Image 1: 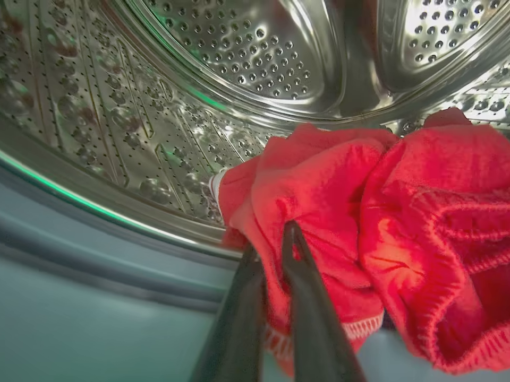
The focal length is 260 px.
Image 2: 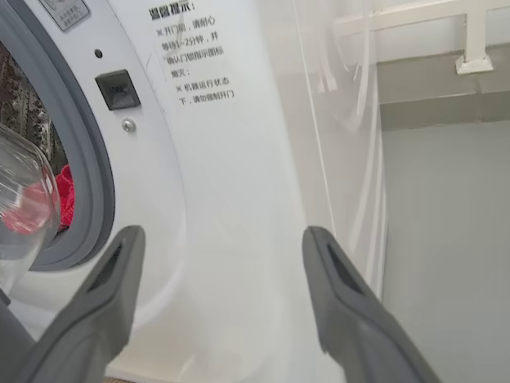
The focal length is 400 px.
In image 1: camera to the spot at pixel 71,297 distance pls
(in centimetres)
11.7 centimetres
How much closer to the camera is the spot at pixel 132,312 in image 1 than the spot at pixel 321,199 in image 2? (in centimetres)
13.0 centimetres
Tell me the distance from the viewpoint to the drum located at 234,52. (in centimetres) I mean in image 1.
34.2 centimetres
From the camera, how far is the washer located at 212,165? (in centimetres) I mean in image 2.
21.9 centimetres
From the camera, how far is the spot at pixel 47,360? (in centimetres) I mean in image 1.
10.0 centimetres
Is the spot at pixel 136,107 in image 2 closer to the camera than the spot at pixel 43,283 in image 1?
no
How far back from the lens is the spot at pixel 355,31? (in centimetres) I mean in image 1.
29.7 centimetres
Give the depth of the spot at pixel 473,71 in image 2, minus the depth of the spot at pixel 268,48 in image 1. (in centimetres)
70.3 centimetres
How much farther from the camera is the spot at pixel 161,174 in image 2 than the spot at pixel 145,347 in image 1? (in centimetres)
14.2 centimetres
